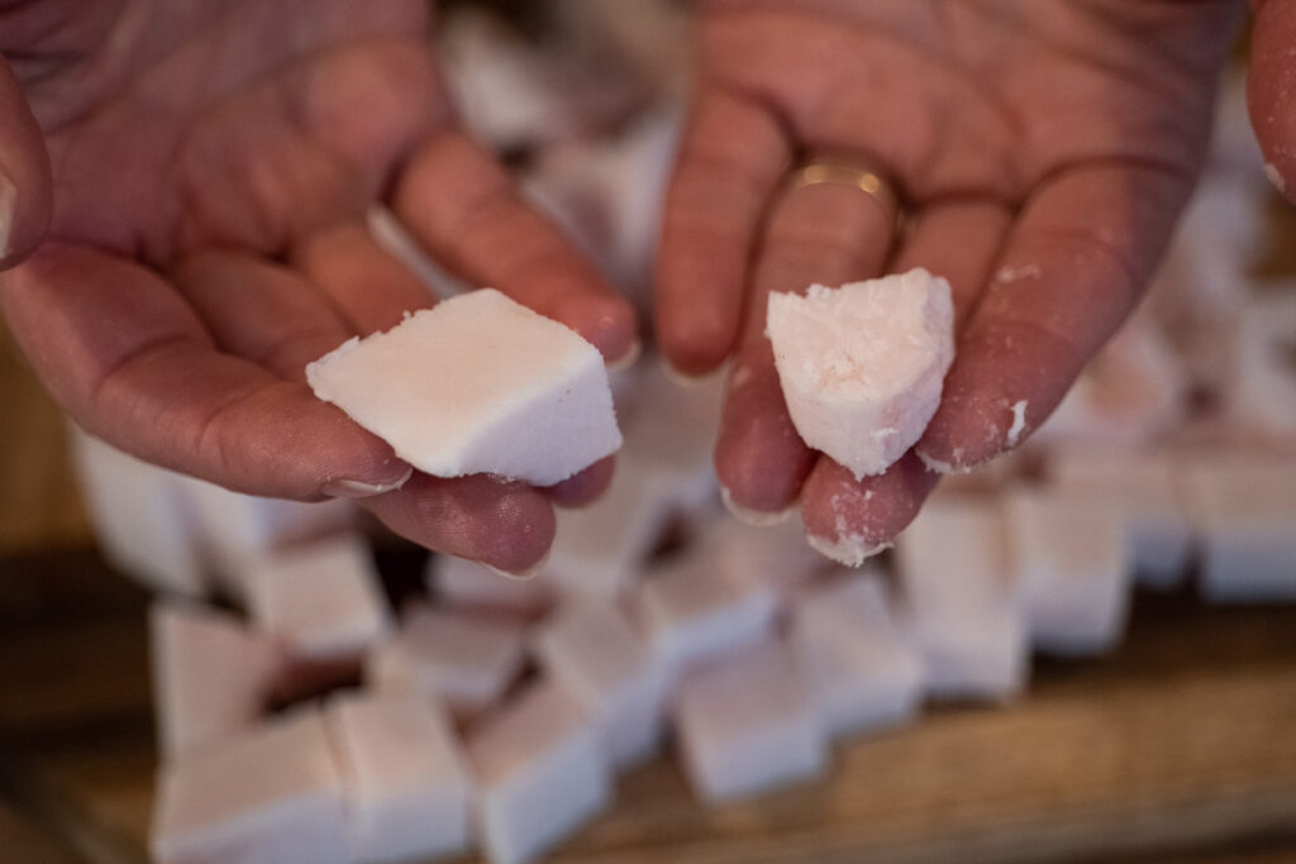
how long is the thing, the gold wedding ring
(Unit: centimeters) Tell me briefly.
I'd guess 1.9 cm.
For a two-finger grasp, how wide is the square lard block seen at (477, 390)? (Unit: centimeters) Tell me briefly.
Around 2.6 cm across.
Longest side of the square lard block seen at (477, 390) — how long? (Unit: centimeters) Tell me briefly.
around 4.3 cm
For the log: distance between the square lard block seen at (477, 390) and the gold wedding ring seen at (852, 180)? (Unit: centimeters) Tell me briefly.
Best guess: 9.6 cm.
